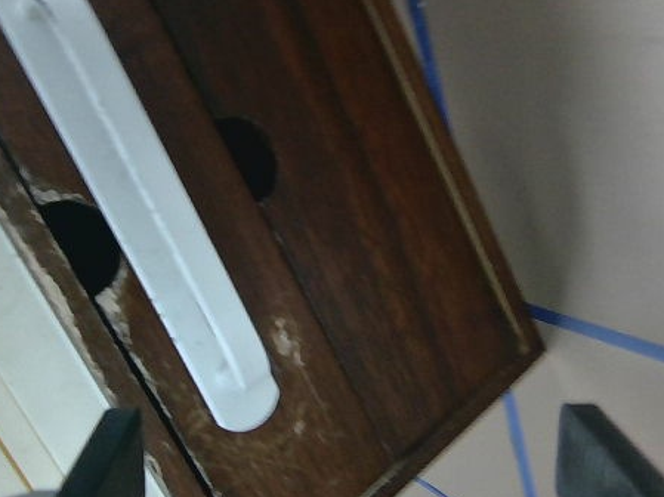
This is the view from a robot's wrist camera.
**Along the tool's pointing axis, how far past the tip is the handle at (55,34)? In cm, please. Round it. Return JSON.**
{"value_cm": 9}

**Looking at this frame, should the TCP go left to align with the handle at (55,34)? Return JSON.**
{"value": true}

